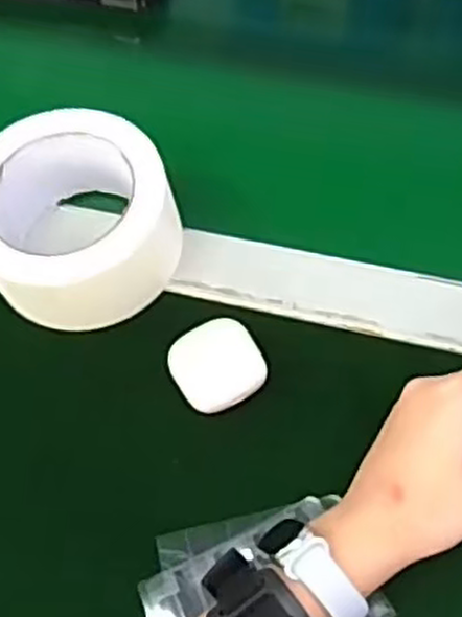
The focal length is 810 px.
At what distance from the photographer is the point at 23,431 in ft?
1.530

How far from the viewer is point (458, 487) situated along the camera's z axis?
0.353m

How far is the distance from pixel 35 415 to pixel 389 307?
0.209 metres

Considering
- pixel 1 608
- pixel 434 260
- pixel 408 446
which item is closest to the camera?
pixel 408 446

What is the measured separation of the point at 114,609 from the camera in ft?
1.486

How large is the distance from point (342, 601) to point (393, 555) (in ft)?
0.102

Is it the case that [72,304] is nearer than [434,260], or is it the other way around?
[72,304]

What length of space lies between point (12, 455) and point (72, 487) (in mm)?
38

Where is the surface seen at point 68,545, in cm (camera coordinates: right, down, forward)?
(-9.2, 13.4, 46.0)

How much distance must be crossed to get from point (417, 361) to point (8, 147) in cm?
25.3

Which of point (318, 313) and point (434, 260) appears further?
point (434, 260)

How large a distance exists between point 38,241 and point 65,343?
74 millimetres

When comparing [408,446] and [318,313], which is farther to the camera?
[318,313]

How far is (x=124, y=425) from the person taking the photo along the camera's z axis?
477 millimetres

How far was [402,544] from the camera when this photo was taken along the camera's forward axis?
35.1 centimetres

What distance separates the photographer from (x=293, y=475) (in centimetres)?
44.8

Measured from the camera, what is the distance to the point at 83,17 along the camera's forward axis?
636mm

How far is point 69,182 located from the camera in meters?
0.515

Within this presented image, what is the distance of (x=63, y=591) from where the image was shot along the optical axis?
45.2 centimetres

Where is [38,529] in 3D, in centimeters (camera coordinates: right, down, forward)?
(-10.8, 12.5, 45.8)

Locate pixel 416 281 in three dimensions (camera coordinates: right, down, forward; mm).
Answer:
(107, -15, 468)

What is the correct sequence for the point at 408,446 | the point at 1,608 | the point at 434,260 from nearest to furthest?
the point at 408,446 < the point at 1,608 < the point at 434,260

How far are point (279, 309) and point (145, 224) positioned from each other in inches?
3.39
